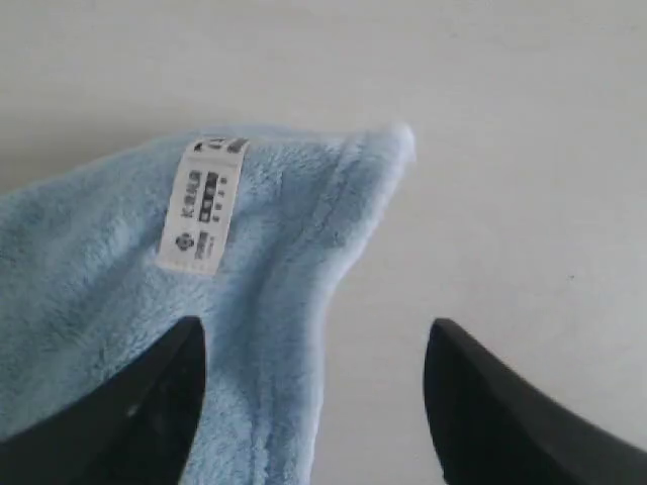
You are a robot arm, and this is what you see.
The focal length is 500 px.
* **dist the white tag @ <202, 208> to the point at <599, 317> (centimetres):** 20.6
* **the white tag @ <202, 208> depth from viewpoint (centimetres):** 20.1
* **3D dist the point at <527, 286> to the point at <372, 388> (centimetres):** 9.5
